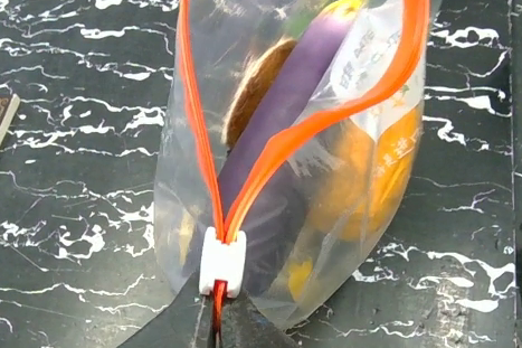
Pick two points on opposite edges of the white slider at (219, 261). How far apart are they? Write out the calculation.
True size ≈ 1.0 cm
Opposite edges: (200, 260), (243, 263)
Apparent size = √((243 - 200)² + (263 - 260)²) = 43 px
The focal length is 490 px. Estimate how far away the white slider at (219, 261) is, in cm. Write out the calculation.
Distance = focal length × true size / apparent size = 490 × 1.0 / 43 = 11.4 cm
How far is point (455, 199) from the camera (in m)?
0.366
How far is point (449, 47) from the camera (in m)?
0.434
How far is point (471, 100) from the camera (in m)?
0.404
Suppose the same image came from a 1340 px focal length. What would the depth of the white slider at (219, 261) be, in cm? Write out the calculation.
Distance = focal length × true size / apparent size = 1340 × 1.0 / 43 = 31.2 cm
